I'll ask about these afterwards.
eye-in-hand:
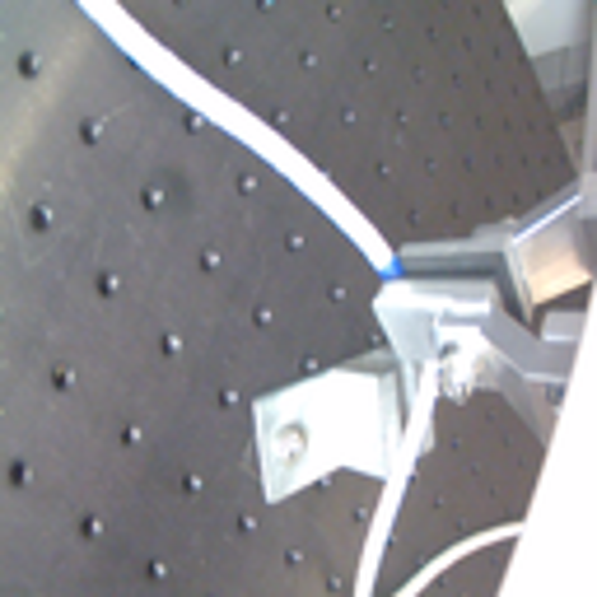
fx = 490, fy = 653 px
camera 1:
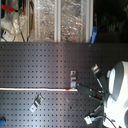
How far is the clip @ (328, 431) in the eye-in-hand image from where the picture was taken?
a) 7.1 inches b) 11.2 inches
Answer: a)
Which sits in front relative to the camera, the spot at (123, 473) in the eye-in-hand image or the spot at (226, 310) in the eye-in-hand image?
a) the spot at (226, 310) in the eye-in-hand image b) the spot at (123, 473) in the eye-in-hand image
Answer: b)
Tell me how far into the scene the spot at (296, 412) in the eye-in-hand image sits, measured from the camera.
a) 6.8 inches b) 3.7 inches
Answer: a)
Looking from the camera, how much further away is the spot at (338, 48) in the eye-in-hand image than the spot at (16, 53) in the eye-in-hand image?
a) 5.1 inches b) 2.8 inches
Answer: b)
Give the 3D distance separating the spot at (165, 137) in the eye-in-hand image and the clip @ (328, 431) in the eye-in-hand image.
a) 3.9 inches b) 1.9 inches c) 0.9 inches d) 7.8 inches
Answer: a)
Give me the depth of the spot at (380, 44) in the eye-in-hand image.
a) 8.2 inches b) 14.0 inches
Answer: a)
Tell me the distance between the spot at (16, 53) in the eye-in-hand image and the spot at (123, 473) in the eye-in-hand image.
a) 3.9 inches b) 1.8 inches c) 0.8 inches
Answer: a)
